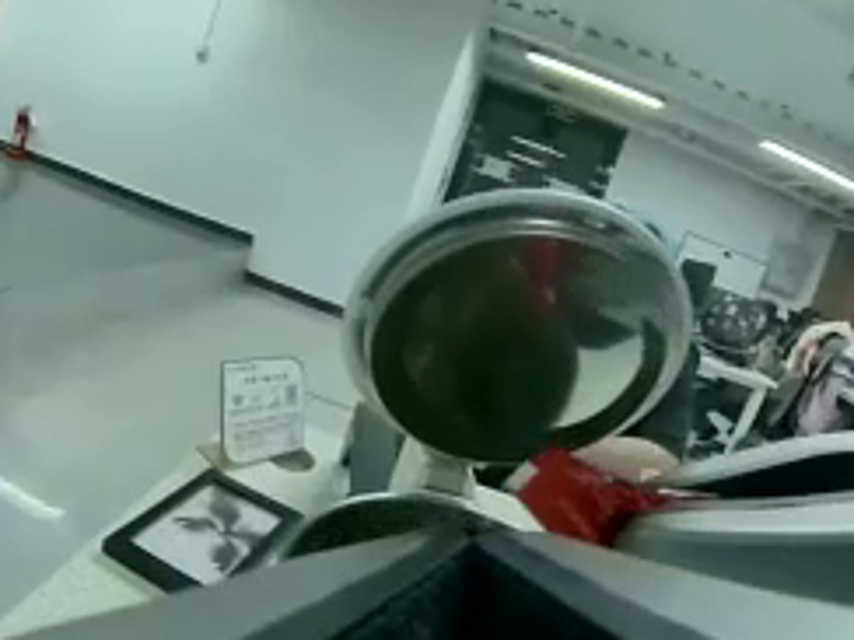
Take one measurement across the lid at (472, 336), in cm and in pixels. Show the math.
Physical size ~ 12.6 cm
Opposite edges: (352, 371), (682, 276)
Size in pixels = sqrt((682 - 352)**2 + (371 - 276)**2) = 343 px
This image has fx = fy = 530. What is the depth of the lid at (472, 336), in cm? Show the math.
Distance from the camera = focal length * physical size / size in pixels = 530 * 12.6 / 343 = 19.5 cm
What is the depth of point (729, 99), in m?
4.280
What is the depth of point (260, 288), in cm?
392.7
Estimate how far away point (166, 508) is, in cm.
42.1
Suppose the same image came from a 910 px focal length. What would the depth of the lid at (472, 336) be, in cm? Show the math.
Distance from the camera = focal length * physical size / size in pixels = 910 * 12.6 / 343 = 33.4 cm
